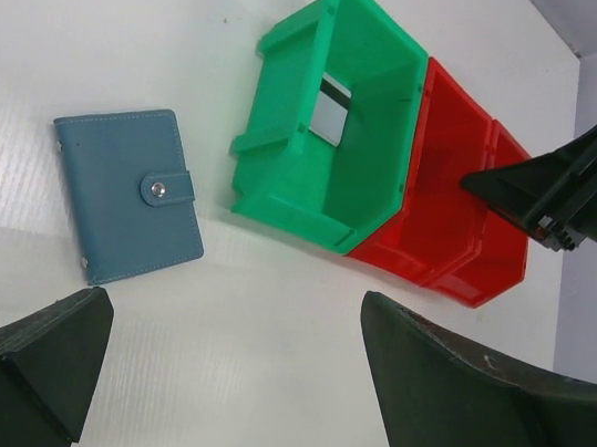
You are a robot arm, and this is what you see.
[request] Gripper needs to go left or right to reach the wallet at (127, 178)? Tell me briefly.
[reply] Left, that's it.
[request] Is the wallet at (127, 178) still farther away than 30 cm along the line the tool tip is pointing? Write 1 for yes and 0 for no.
[reply] 0
